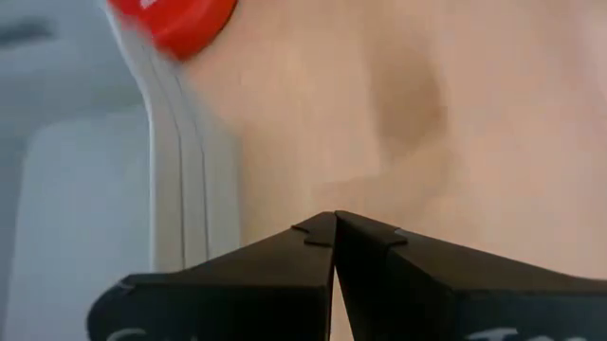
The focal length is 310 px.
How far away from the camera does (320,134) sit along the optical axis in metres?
0.209

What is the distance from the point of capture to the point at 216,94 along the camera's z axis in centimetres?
23.1

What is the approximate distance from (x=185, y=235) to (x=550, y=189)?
199 mm

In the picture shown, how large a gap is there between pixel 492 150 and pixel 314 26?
0.151m

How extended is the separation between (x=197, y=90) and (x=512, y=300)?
23.9 cm

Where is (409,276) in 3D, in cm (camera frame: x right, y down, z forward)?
(1.7, 1.7, 5.2)

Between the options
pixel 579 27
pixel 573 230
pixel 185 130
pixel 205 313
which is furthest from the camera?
pixel 579 27

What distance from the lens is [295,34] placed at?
9.07 inches

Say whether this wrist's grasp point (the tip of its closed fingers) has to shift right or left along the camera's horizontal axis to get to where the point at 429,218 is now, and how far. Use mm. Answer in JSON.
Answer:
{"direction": "right", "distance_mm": 64}

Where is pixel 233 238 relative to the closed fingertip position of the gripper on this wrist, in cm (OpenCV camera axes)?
(-5.4, 2.1, 7.8)

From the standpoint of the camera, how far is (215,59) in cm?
23.8

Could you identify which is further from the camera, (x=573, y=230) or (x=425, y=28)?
(x=425, y=28)

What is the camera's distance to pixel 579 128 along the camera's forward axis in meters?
0.181

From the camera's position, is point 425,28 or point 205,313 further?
point 425,28

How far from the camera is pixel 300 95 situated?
219mm

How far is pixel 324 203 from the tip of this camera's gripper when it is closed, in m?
0.089

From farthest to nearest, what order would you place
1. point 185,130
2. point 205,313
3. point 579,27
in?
point 579,27 → point 185,130 → point 205,313

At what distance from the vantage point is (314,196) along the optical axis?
20.1 centimetres

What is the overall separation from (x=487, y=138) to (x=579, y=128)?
0.052m

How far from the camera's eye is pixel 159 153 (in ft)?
0.362

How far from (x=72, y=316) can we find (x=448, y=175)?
0.803ft

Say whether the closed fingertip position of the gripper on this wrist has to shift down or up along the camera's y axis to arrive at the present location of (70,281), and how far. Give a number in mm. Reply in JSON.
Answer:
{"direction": "down", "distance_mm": 49}

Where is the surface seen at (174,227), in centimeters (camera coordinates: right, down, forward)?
(-4.9, 2.0, 11.4)

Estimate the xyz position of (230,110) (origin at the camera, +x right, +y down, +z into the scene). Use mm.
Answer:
(-55, -46, 226)

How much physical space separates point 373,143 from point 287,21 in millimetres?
118

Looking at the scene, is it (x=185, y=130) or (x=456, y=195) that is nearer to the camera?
(x=185, y=130)

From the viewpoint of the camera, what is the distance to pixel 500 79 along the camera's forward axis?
0.643 ft
